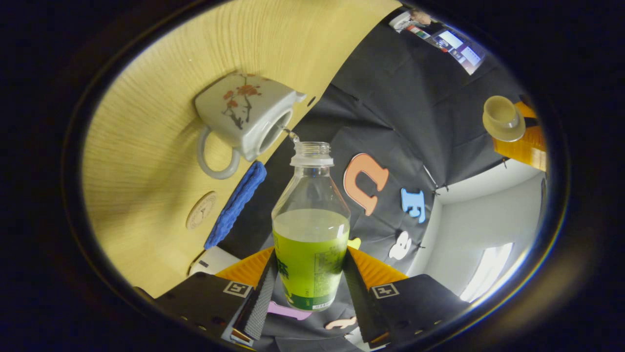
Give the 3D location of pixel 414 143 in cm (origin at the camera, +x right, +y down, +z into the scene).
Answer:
(79.2, -33.0, 101.1)

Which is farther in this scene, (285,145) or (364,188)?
(364,188)

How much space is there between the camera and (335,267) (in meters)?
0.105

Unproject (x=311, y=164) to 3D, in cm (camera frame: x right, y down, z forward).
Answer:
(-0.2, -1.3, 10.9)

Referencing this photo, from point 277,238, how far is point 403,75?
3.237ft

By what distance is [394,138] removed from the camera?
3.405 ft

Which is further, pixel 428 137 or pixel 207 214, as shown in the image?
pixel 428 137

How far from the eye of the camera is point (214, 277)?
60 millimetres

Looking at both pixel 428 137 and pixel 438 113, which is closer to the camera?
pixel 438 113

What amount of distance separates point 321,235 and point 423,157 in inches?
54.36

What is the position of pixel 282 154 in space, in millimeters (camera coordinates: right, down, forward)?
(-144, -135, 701)

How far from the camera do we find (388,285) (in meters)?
0.061

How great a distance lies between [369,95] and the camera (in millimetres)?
816

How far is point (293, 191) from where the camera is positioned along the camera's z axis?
0.363 ft

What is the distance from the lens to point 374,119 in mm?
966

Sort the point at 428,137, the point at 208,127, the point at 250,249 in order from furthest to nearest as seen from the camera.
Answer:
the point at 428,137, the point at 250,249, the point at 208,127

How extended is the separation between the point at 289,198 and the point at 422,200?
4.637ft

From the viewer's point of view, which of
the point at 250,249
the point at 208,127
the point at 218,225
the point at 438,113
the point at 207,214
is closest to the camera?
the point at 208,127

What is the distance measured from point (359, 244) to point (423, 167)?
1.002 m

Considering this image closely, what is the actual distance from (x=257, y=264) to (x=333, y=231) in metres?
0.065

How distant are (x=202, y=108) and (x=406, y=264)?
59.44 inches

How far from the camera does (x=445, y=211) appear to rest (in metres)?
1.825

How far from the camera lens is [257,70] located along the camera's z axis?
140 mm
